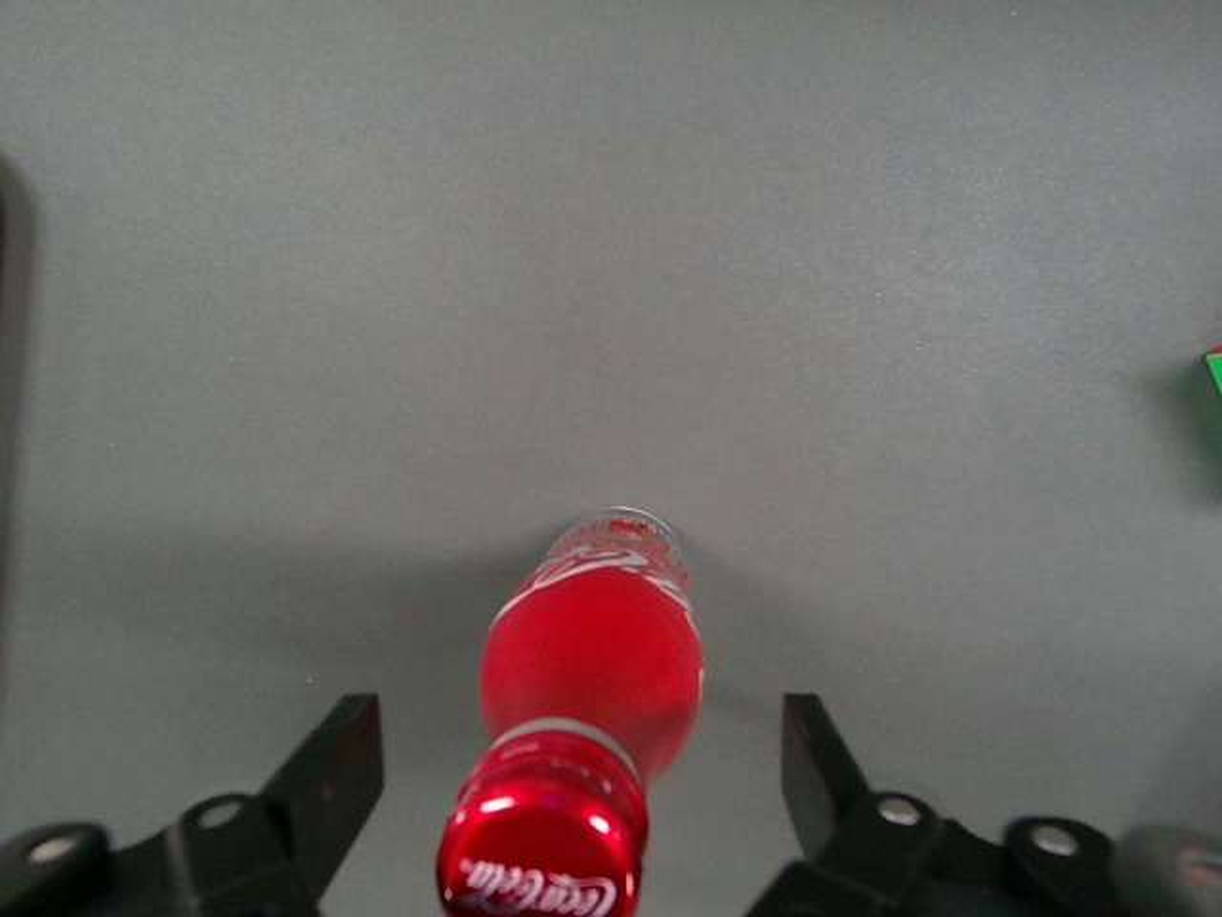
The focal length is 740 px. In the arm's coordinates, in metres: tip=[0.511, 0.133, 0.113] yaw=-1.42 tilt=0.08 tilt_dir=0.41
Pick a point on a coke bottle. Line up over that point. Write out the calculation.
Coke bottle: at (592, 669)
Where the gripper would land: (574, 711)
Offset right in the picture: about 0.005 m
Offset up in the picture: about 0.010 m
Picture right, in the arm's axes = (cos(yaw), sin(yaw)) = (cos(-1.42), sin(-1.42)) = (0.150, -0.989)
Picture up, in the arm's axes = (-sin(yaw), cos(yaw)) = (0.989, 0.150)
Move = offset right * picture right + offset up * picture up = 0.005 * (0.150, -0.989) + 0.010 * (0.989, 0.150) = (0.011, -0.003) m
Goal = tip + move = (0.511, 0.133) + (0.011, -0.003) = (0.522, 0.130) m
Distance to move = sqrt(0.011^2 + (-0.003)^2) = 0.011 m
Lined up before the move (within 0.02 m)? 0.011 < 0.02, so yes
